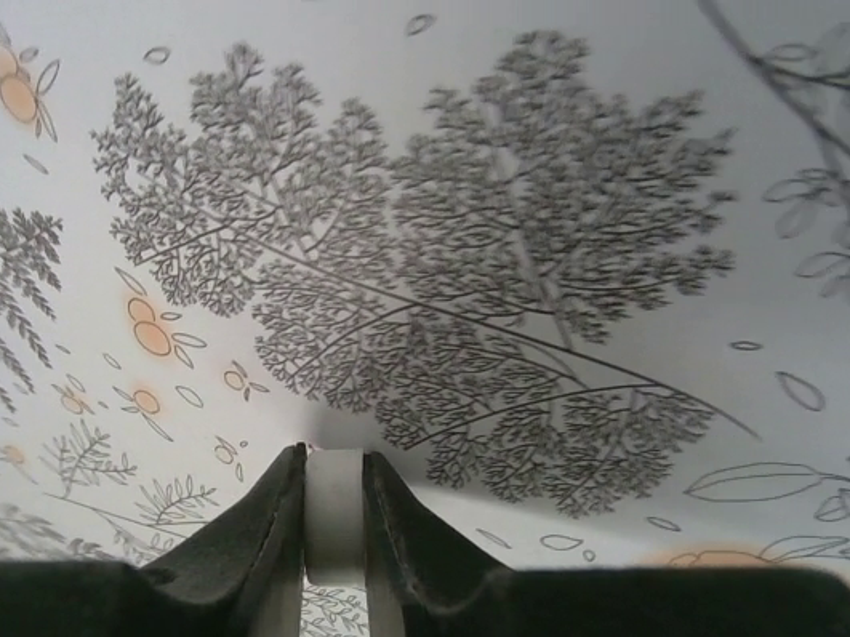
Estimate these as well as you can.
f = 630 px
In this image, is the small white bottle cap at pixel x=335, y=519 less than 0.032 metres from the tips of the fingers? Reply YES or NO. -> YES
